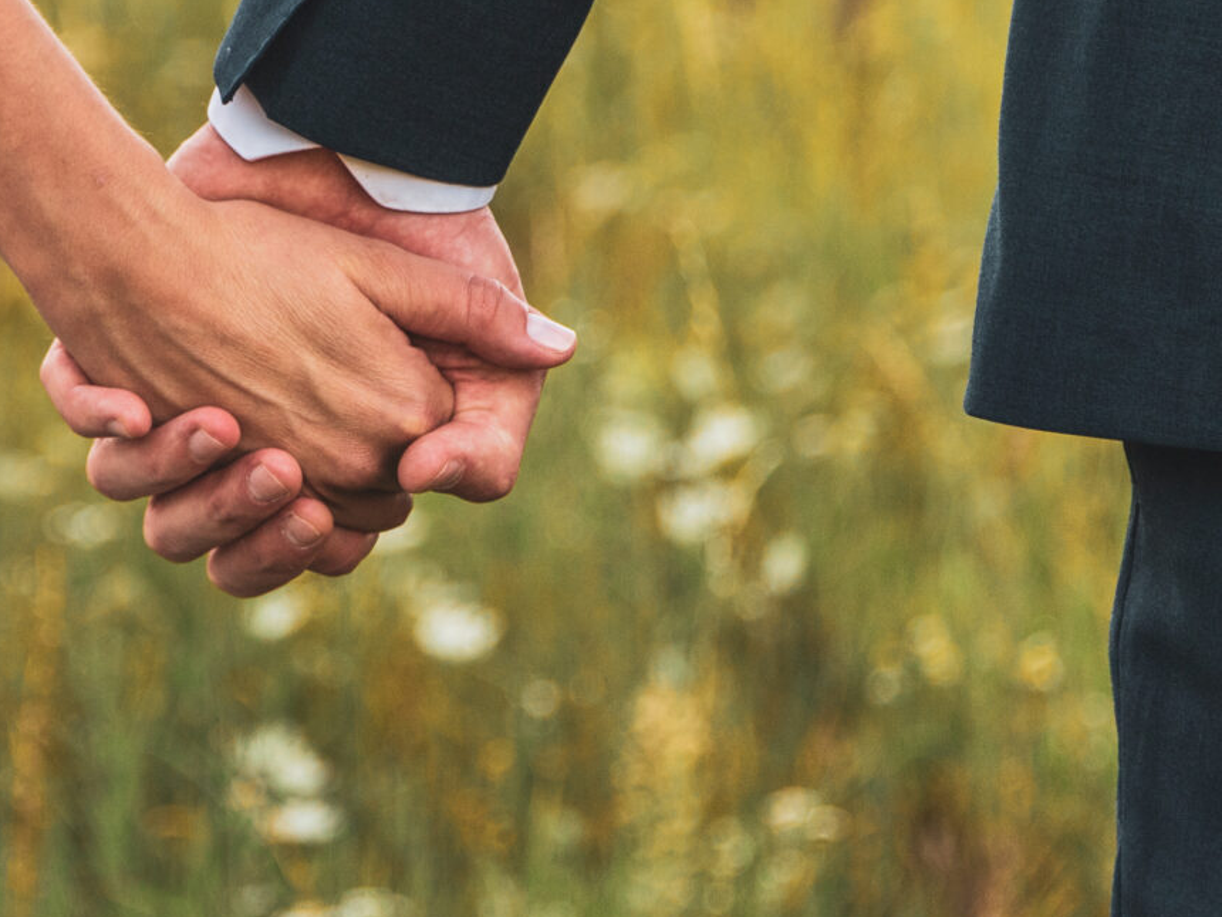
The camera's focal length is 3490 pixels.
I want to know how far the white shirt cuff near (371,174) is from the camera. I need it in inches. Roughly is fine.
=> Around 35 inches
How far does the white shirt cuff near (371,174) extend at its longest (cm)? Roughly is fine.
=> Around 8 centimetres
